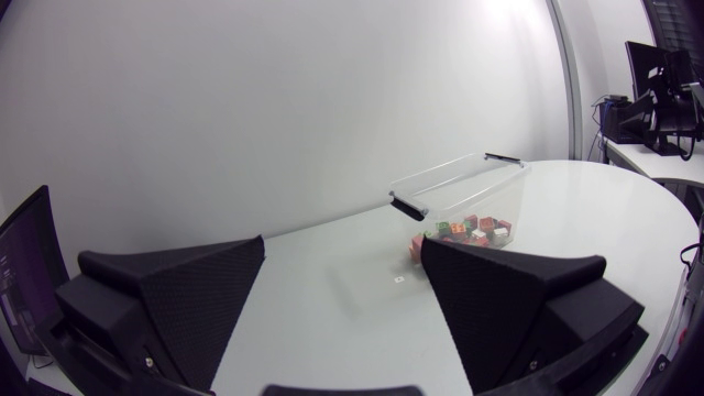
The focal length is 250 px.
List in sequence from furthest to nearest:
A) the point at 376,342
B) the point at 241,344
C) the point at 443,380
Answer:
the point at 241,344 → the point at 376,342 → the point at 443,380

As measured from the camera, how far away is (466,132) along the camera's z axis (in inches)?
33.57

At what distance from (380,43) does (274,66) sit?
34.5 centimetres

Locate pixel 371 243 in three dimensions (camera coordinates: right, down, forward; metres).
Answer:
(0.077, 0.168, 0.636)

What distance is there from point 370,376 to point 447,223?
0.268 metres

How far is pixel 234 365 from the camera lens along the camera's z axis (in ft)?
1.045

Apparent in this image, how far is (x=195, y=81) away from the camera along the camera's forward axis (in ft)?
2.121

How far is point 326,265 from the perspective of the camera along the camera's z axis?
58.9cm

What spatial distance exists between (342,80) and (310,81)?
0.325ft

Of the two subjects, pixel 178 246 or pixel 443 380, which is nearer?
pixel 443 380

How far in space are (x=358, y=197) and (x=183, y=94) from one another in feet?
2.231

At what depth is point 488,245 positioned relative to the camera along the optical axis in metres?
0.435

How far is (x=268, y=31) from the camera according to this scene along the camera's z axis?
0.649 metres

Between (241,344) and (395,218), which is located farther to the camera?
(395,218)

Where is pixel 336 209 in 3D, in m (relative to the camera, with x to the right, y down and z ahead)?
(-0.019, 0.101, 0.832)

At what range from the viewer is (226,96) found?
680 millimetres

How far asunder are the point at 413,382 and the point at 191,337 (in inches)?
13.36

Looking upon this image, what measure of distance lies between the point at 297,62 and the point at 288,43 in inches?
2.71

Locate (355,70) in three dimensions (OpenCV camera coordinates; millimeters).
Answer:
(44, -341, 732)

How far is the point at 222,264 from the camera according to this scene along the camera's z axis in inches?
2.69

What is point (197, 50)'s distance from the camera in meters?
0.620

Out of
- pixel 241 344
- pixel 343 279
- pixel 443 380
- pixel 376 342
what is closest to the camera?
pixel 443 380

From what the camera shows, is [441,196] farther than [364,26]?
No
